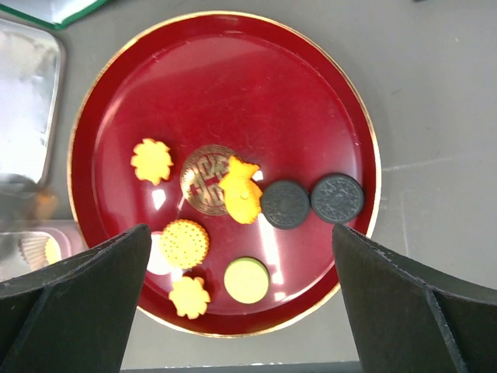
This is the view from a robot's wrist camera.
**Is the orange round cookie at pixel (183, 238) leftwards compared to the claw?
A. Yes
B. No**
A

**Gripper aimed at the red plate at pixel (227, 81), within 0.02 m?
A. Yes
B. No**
B

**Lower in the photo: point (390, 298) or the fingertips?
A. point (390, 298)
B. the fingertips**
A

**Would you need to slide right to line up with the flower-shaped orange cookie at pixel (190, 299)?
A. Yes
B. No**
B

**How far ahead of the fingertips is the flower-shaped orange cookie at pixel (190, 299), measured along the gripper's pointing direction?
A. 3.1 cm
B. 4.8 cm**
A

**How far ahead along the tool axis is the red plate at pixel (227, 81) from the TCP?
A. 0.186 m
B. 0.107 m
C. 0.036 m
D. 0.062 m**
A

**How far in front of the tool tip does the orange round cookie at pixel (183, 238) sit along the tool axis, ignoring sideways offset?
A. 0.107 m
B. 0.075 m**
B

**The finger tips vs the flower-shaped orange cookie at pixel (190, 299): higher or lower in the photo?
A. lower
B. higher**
B

